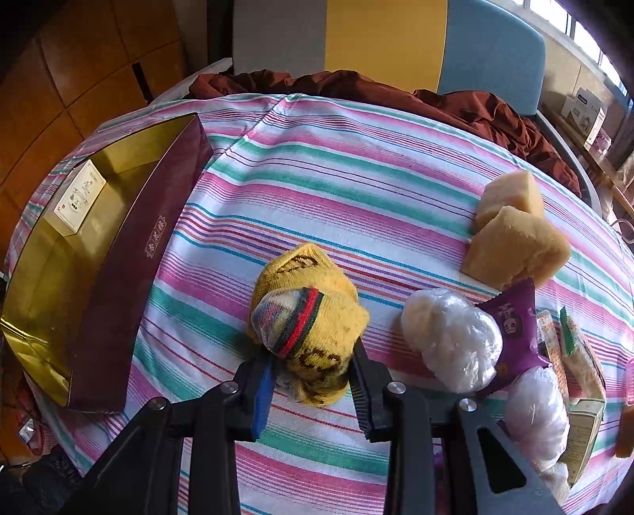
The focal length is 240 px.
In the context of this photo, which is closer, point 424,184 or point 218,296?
point 218,296

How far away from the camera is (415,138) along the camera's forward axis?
22.9 centimetres

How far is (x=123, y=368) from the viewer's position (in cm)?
12.2

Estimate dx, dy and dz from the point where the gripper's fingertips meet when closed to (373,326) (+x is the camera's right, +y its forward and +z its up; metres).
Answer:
(0.035, 0.009, 0.007)

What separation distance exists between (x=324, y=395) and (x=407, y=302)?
0.07 m

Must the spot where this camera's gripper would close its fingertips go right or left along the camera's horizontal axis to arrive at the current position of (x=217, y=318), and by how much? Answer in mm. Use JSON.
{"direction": "left", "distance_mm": 60}

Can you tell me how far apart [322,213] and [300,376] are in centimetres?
12.0

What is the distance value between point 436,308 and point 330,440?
3.56 inches

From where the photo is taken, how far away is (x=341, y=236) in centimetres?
16.8

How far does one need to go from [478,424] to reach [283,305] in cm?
8.3

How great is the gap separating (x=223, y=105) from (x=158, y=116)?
0.18 m

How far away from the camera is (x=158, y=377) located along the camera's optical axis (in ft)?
0.41

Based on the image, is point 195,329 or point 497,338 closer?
point 497,338

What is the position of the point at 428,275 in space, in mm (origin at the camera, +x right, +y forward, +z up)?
(80, 154, 1)

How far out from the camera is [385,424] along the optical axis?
6.2cm

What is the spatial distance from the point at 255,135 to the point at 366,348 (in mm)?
248

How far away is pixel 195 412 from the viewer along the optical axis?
6.6 cm

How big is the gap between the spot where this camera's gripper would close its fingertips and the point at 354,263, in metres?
0.06

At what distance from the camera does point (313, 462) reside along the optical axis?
10.3 centimetres

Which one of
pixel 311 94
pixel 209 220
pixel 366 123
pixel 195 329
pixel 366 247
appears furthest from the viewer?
pixel 311 94

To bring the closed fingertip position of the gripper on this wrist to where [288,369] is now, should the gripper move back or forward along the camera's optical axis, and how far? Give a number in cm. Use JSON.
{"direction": "back", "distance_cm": 2.7}

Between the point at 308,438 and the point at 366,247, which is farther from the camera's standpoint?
the point at 366,247

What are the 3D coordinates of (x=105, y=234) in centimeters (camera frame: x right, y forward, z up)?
(-22.5, 19.2, 4.6)

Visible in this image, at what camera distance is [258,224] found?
0.17 m

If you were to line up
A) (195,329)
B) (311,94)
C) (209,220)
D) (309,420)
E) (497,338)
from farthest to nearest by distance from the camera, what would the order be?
(311,94) → (209,220) → (195,329) → (309,420) → (497,338)

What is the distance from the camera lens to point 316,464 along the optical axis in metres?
0.10

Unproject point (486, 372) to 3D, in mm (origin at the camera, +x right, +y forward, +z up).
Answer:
(83, 88, -46)
